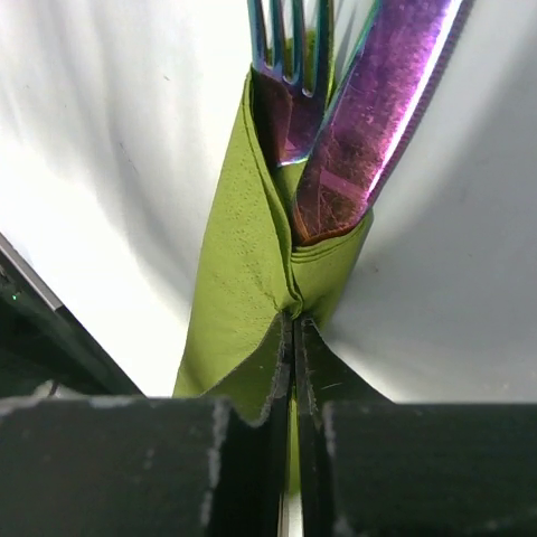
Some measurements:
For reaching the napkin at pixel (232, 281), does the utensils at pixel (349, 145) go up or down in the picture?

down

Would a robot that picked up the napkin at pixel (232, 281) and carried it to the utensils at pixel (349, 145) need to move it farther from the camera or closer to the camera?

closer

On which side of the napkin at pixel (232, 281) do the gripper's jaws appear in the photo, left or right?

right

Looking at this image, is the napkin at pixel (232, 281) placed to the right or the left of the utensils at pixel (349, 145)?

left

